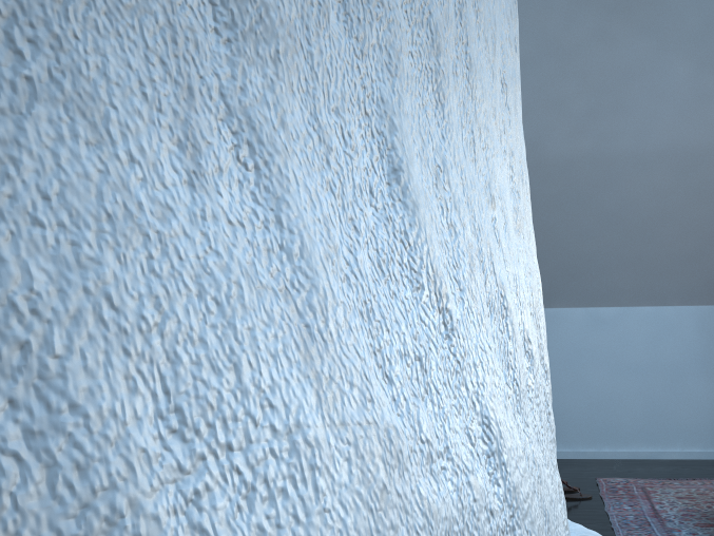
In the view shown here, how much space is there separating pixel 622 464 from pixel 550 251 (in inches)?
53.3

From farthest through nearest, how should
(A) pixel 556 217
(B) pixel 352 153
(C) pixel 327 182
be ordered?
(A) pixel 556 217, (B) pixel 352 153, (C) pixel 327 182

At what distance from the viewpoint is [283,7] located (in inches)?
9.8

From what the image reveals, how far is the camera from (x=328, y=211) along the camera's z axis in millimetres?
245

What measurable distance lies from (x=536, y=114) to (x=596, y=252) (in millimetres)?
1011

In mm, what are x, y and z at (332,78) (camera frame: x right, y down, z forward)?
(-7, -55, 273)

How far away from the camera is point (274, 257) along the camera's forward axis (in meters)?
0.21

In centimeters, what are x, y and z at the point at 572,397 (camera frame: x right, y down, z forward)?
(136, 82, 582)

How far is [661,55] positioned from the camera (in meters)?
4.74

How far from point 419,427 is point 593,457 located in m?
5.81

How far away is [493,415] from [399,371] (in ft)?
0.27

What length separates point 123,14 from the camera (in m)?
0.19

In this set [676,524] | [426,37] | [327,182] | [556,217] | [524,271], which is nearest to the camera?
[327,182]

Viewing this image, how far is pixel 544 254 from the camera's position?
5.62m

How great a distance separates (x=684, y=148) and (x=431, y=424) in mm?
5147

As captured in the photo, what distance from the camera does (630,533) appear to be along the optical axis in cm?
377

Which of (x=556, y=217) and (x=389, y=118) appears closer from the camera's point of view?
(x=389, y=118)

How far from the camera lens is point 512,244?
1.50 ft

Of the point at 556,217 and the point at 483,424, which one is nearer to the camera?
the point at 483,424

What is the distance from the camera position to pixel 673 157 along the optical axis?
5094 mm

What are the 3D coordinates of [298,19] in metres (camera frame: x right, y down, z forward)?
(-0.02, -0.07, 0.26)

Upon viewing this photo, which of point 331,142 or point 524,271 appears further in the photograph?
point 524,271

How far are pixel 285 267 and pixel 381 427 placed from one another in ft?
0.15
